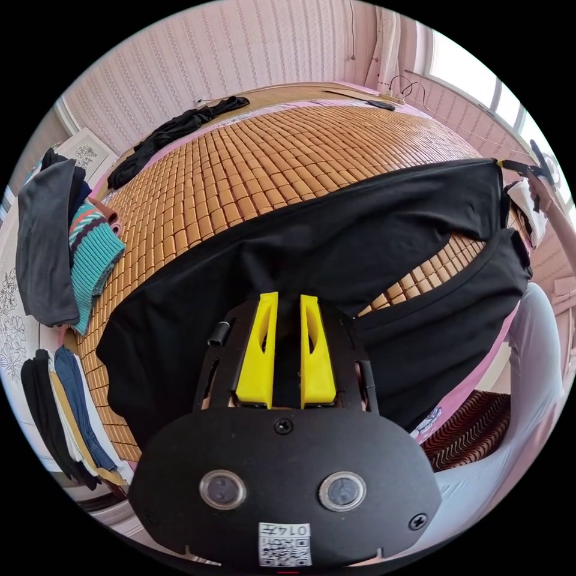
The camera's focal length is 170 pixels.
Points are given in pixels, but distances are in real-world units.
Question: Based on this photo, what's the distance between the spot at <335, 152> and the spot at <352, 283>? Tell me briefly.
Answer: Straight line: 0.347 meters.

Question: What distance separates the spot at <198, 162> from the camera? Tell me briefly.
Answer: The camera is 0.351 meters from the spot at <198, 162>.

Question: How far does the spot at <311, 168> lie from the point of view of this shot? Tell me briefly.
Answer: Around 0.299 meters.

